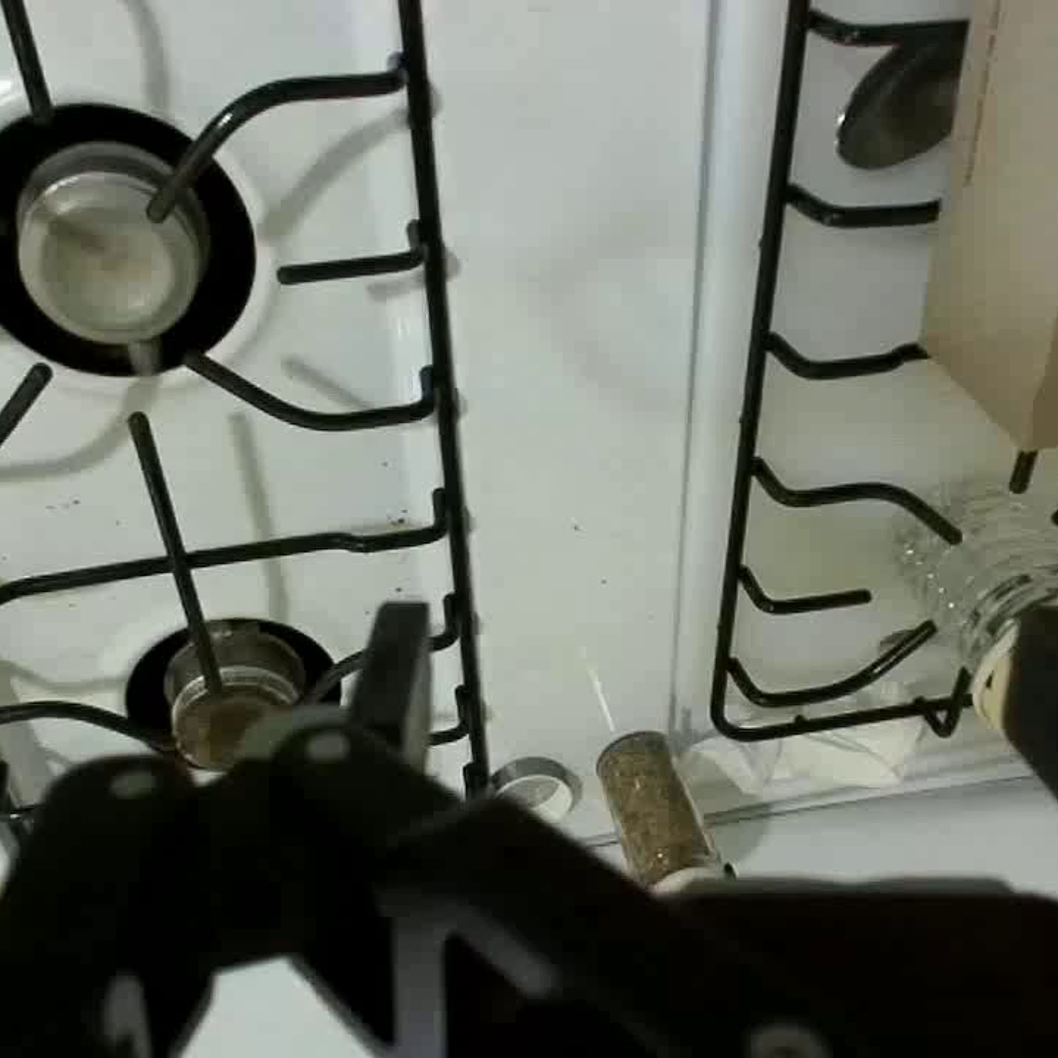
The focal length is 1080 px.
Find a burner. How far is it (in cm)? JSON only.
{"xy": [115, 291], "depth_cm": 38.4}
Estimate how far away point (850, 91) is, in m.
0.383
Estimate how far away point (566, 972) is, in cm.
7.8
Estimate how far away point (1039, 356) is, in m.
0.323
